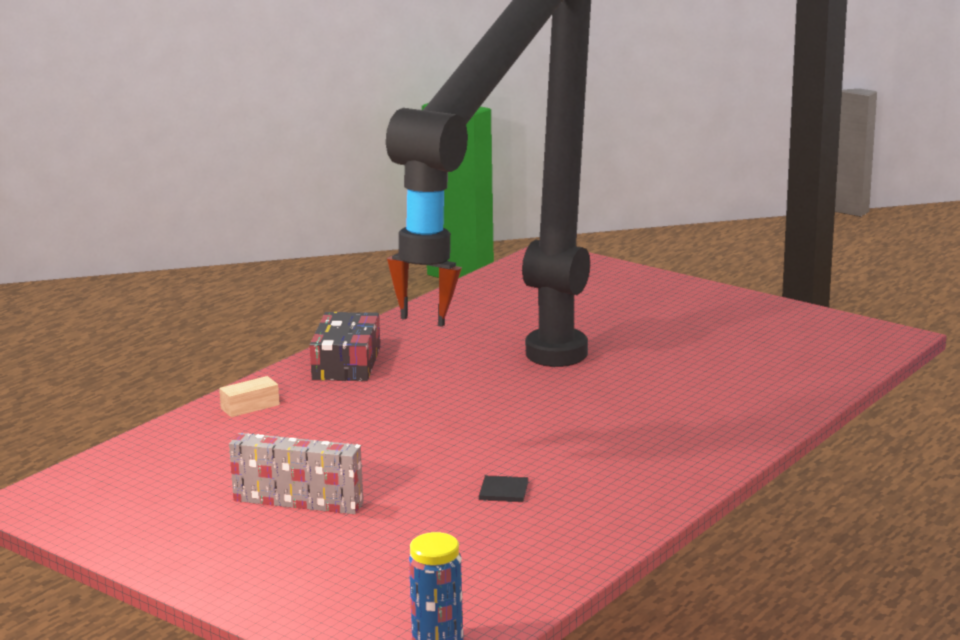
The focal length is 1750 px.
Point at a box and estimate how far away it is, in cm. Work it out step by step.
Position in the image: (296, 473)
Endpoints: (231, 466), (362, 480)
Size in pixels = √((362 − 231)² + (480 − 466)²) = 132 px
Real size ≈ 19.5 cm
Depth = focal length × real size / size in pixels = 1750 × 19.5 / 132 = 258.5 cm
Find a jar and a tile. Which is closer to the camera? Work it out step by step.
Jar: at (436, 588), depth ≈ 212.5 cm
Tile: at (503, 488), depth ≈ 256.6 cm
Comparison: 212.5 < 256.6
Closer: jar
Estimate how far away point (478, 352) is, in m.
3.06
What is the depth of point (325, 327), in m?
3.01
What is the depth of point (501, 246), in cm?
542.7
